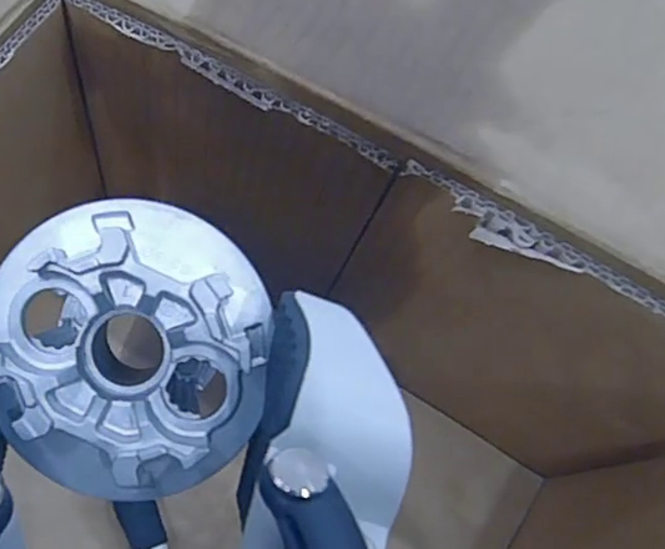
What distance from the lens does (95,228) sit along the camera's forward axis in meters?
0.113

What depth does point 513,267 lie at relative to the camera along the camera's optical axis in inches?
9.00

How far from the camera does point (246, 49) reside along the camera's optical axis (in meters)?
0.226

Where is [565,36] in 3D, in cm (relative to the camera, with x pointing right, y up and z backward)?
(7.6, 7.7, -22.9)

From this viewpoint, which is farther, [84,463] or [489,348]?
[489,348]

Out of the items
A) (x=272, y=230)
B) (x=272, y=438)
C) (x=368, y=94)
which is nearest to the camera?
(x=272, y=438)

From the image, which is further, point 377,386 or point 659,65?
point 659,65

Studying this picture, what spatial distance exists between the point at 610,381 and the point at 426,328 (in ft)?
0.241

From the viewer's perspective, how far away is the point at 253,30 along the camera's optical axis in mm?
228

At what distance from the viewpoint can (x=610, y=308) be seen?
8.67 inches

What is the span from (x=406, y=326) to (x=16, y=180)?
0.194 metres

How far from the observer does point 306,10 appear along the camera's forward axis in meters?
0.229

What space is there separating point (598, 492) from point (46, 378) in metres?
0.256

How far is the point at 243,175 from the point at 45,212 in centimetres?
11.5

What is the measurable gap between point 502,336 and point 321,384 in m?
0.181

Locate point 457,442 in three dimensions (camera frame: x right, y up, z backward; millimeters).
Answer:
(64, -92, -341)

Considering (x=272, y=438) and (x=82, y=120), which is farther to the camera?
(x=82, y=120)

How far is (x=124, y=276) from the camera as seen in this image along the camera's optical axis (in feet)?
0.369

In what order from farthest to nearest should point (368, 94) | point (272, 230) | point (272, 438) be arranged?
point (272, 230)
point (368, 94)
point (272, 438)

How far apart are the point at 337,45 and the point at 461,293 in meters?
0.106

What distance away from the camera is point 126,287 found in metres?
0.112

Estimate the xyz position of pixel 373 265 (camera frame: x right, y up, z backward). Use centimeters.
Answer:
(1.6, 0.1, -27.4)

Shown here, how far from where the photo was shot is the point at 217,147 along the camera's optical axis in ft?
0.861
